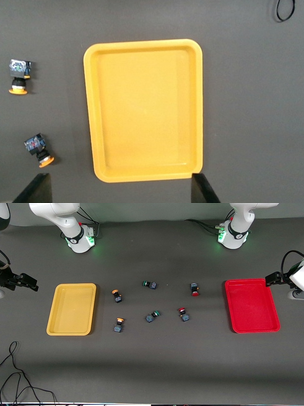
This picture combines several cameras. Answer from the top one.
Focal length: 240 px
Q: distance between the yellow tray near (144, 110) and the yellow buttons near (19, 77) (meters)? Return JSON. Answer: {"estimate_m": 0.301}
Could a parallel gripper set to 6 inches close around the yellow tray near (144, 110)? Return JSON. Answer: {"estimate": false}
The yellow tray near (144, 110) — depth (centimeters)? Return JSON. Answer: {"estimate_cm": 58.4}
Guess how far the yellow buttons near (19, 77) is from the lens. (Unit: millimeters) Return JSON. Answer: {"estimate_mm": 547}
